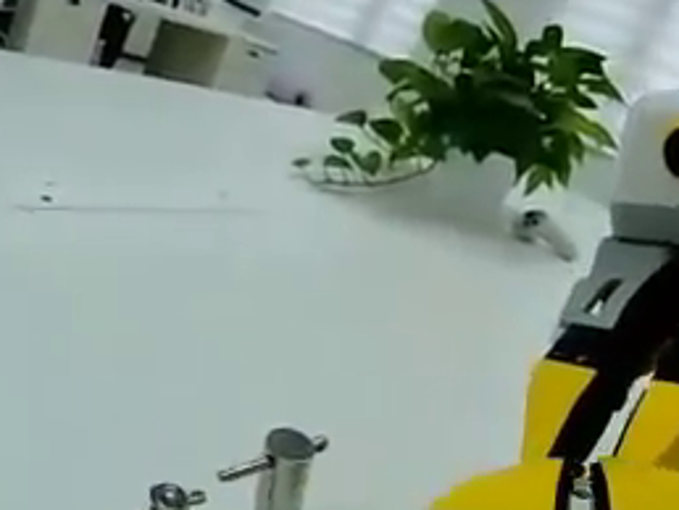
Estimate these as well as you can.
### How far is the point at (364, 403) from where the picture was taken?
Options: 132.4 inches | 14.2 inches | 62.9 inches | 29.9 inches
14.2 inches

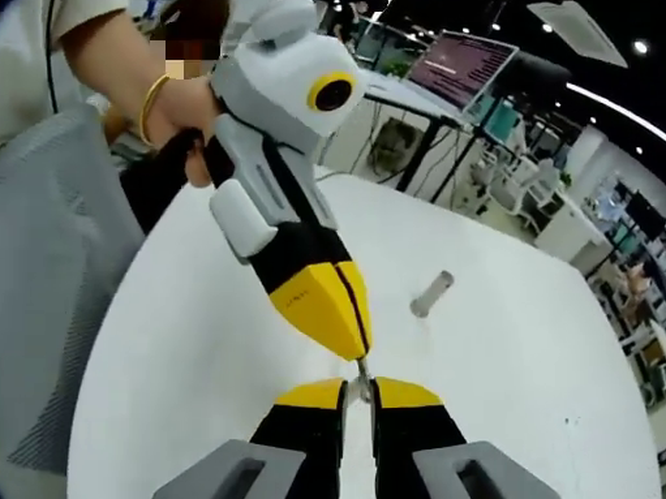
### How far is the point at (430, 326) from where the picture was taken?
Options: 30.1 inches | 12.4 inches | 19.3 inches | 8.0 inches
12.4 inches

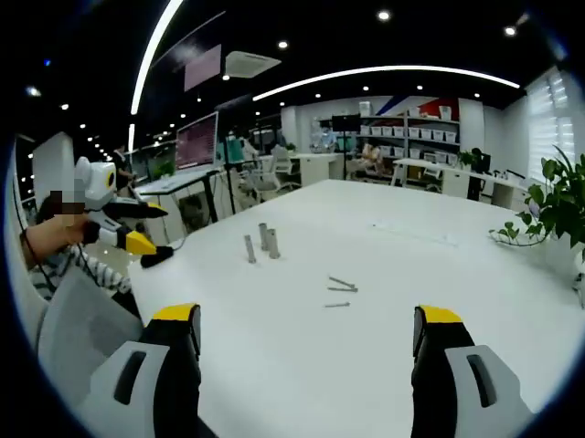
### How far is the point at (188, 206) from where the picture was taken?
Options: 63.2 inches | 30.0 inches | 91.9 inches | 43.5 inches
91.9 inches

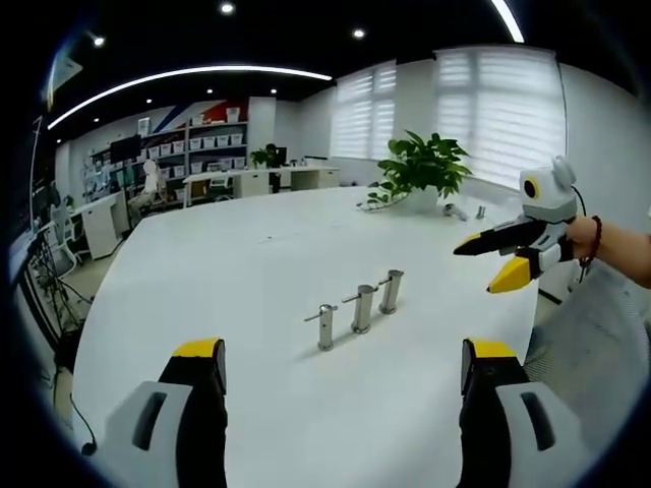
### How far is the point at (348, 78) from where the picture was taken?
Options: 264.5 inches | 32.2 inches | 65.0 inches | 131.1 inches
131.1 inches

